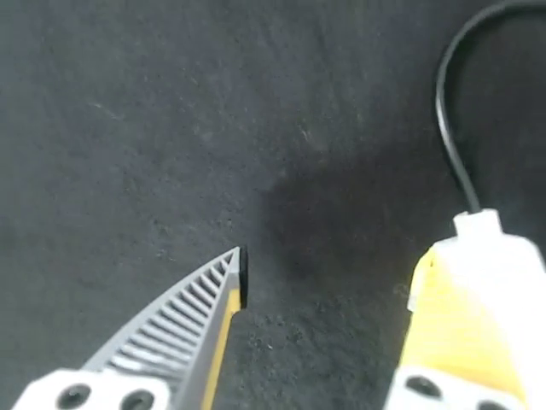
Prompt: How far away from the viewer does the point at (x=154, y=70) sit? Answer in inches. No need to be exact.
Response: 6 inches

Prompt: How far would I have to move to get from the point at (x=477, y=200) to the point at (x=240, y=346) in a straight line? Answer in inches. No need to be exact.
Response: 4 inches

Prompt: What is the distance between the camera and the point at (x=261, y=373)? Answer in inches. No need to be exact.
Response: 6 inches

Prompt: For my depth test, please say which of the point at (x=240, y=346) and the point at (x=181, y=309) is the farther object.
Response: the point at (x=240, y=346)

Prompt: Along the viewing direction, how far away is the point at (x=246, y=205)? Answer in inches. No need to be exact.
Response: 6 inches

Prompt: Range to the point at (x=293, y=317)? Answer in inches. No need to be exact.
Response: 6 inches

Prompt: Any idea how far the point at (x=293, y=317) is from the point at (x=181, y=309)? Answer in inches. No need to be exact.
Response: 2 inches

